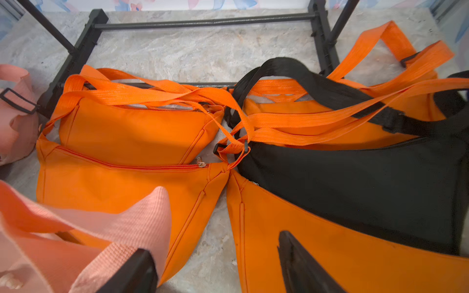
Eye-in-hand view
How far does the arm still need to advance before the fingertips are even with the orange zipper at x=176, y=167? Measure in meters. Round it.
0.14 meters
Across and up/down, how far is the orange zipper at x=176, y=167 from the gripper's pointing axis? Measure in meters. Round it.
0.07 meters to the left; 0.05 meters down
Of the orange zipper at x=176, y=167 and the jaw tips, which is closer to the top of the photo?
the orange zipper at x=176, y=167
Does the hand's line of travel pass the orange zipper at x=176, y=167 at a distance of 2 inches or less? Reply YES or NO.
NO
